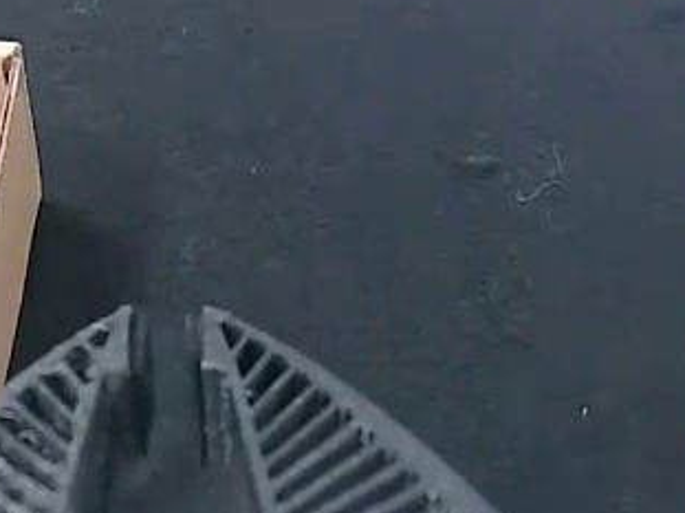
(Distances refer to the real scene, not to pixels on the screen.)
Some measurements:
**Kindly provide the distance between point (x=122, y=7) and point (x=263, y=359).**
Around 23.5 centimeters.

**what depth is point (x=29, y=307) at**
That's 24.9 centimeters.

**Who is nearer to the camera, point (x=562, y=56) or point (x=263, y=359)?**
Point (x=263, y=359).

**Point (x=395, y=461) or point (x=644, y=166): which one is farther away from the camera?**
I think point (x=644, y=166).

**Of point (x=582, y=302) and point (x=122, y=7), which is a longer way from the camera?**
Point (x=122, y=7) is the farther one.

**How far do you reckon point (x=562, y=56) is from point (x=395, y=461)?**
About 24.8 centimeters apart.

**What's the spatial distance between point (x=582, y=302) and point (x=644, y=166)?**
Just about 5.7 centimeters.

